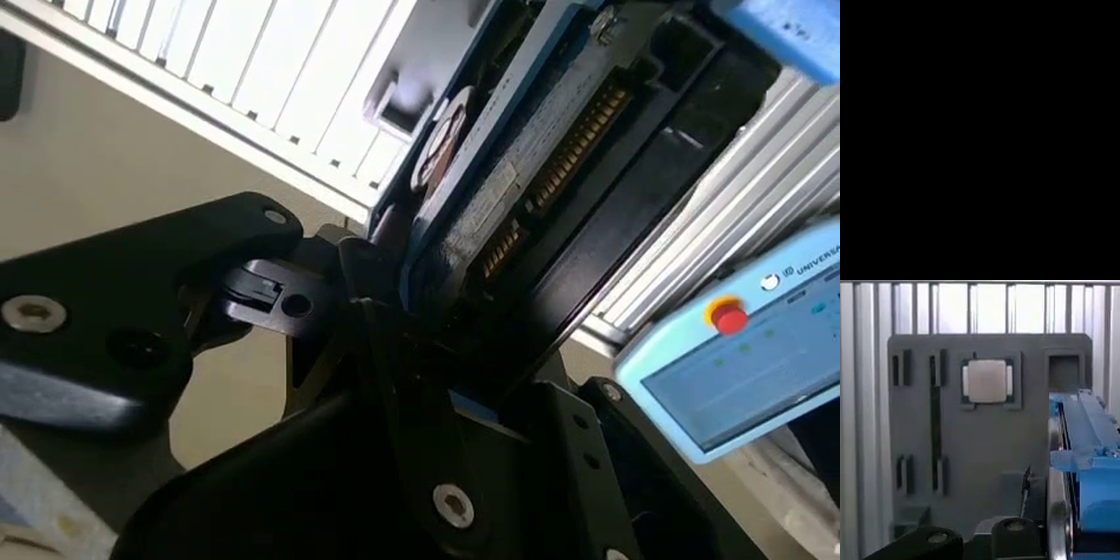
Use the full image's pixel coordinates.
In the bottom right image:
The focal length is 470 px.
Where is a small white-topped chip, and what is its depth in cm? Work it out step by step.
Location: (987, 381)
Endpoints: (962, 382), (1013, 382)
Size in the image = 1013 − 962 = 51 px
Actual size ≈ 5.0 cm
Distance from the camera = focal length × actual size / size in the image = 470 × 5.0 / 51 = 46.1 cm
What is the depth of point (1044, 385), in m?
0.472
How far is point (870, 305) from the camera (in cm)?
47.7
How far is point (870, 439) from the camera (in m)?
0.481
